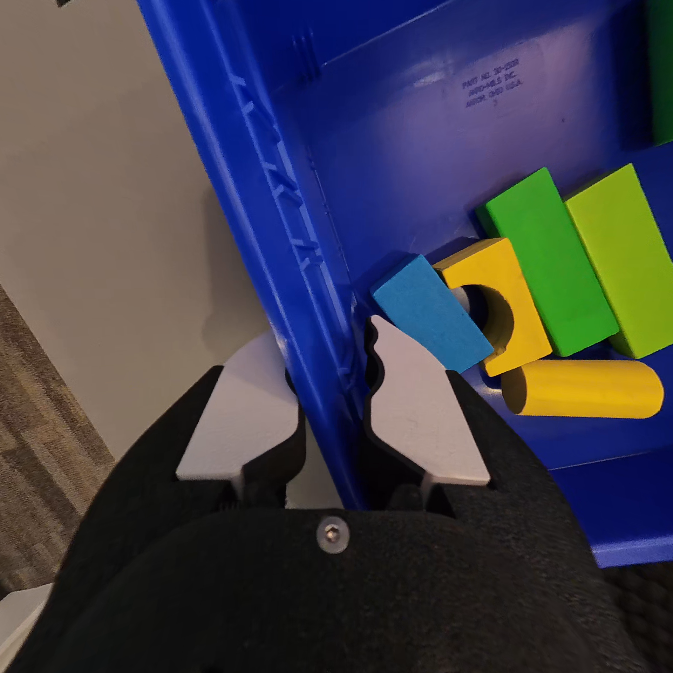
Estimate how far the point at x=144, y=178 lies from the point at x=245, y=47 in the physical scene. In mm, please. Answer in JSON.
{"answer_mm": 98}
I need to know which of the point at x=353, y=421 and the point at x=144, y=178 is farther from the camera. Answer in JSON.
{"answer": "point at x=144, y=178"}
I'd like the distance from the camera to the point at x=245, y=47. In mm, please. Answer in JSON.
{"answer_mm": 107}
What's the camera depth reading for the point at x=244, y=192 (mm)? Answer in JSON.
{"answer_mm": 73}
How far away does the point at x=69, y=523 sit from the point where this was shot (mm)? Answer in JSON.
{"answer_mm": 1360}
Farther one, the point at x=651, y=464 or the point at x=660, y=45? Answer in JSON.
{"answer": "point at x=651, y=464"}
